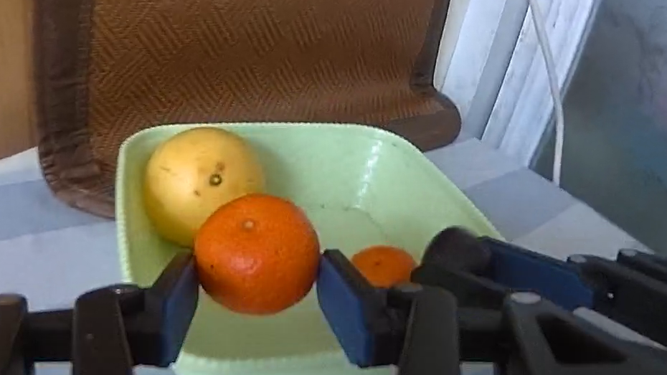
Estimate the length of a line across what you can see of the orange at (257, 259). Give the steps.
Actual span ~ 3.4 cm
Opposite edges: (246, 196), (268, 313)
Apparent span = sqrt((268 - 246)**2 + (313 - 196)**2) = 119 px
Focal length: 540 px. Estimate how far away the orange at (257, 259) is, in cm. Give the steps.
Depth = focal length * actual span / apparent span = 540 * 3.4 / 119 = 15.4 cm
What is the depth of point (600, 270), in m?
0.17
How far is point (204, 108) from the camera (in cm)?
38.5
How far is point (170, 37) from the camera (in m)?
0.34
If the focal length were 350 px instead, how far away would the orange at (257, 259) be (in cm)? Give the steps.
Depth = focal length * actual span / apparent span = 350 * 3.4 / 119 = 10.0 cm
